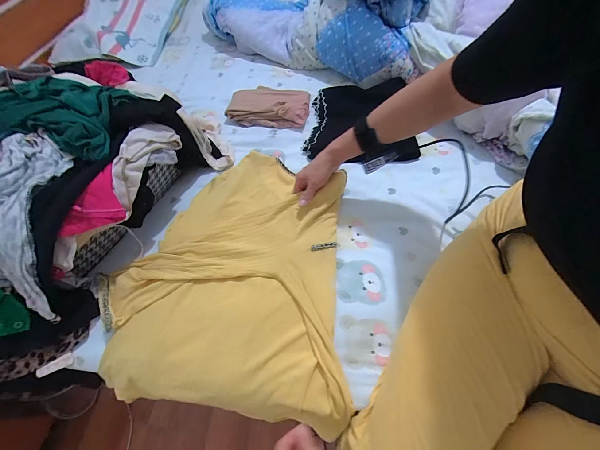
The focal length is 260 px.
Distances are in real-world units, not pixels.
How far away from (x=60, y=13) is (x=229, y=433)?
188.8 centimetres

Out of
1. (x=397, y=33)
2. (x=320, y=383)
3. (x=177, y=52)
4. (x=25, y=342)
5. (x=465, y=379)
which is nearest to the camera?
(x=465, y=379)

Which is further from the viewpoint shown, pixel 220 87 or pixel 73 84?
pixel 220 87

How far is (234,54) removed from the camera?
1066 millimetres

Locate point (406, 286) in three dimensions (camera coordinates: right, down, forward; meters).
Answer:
(0.205, 0.119, 0.504)

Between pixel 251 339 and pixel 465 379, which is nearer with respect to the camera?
pixel 465 379

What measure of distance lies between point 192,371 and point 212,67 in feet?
3.427

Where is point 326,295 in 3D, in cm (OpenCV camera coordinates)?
(4.9, 13.1, 48.5)

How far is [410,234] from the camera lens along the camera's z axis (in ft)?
1.842

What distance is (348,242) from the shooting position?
55.8cm

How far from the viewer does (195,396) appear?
0.467m

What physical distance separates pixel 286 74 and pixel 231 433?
121.0 cm

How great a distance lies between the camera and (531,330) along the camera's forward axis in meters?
0.341

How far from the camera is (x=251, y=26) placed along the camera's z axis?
39.20 inches

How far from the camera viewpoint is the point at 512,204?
0.423 metres

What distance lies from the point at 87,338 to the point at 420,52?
97.1cm

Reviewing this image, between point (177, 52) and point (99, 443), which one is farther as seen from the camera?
point (177, 52)

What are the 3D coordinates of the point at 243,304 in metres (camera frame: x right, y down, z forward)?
(-0.106, 0.149, 0.493)

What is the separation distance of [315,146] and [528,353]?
0.587m

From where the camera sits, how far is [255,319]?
48.0 cm

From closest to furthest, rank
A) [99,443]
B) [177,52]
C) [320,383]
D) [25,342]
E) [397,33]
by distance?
[320,383] → [25,342] → [397,33] → [99,443] → [177,52]

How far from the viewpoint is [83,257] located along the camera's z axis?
21.28 inches

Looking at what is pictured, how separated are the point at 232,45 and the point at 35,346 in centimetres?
117.0
